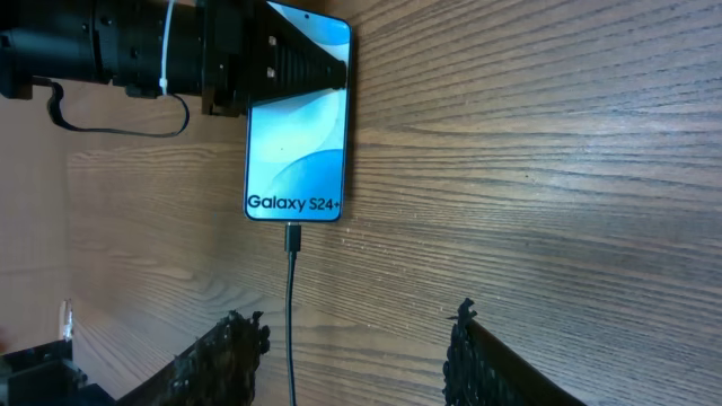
To center the phone on the tool axis, the gripper moves 4.6 centimeters to the left and 1.0 centimeters up.
The approach-axis offset between the TCP and the phone is 19.9 centimeters.
